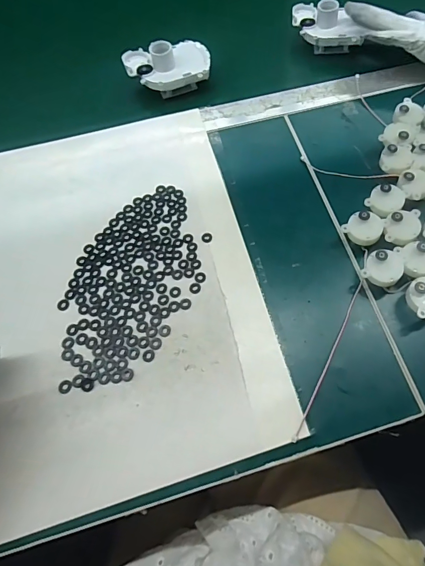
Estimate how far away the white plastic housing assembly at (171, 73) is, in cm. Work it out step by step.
Edge pixels: (122, 62), (210, 62)
Real size ≈ 11.3 cm
Size in pixels = 210 - 122 = 88 px
Focal length ≈ 380 px
Depth = focal length * real size / size in pixels = 380 * 11.3 / 88 = 48.8 cm
